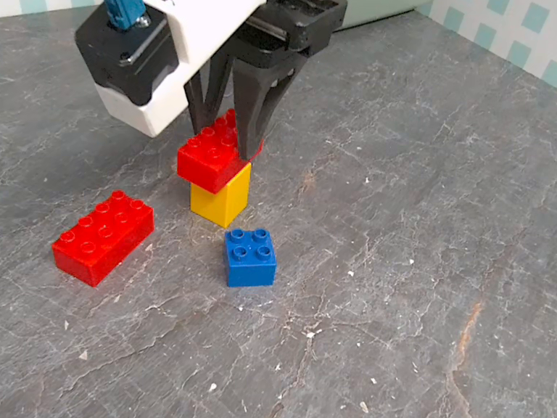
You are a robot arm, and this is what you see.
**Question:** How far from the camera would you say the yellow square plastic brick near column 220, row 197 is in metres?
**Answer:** 0.348 m

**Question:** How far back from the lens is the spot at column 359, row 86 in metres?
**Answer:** 0.568 m

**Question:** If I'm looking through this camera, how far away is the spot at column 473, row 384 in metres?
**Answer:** 0.292 m

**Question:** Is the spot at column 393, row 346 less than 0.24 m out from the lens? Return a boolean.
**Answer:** false

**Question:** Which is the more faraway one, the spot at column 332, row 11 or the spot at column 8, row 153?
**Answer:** the spot at column 8, row 153

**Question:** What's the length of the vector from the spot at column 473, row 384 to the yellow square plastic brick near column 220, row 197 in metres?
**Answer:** 0.203 m

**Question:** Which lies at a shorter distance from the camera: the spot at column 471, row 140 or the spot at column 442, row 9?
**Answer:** the spot at column 471, row 140

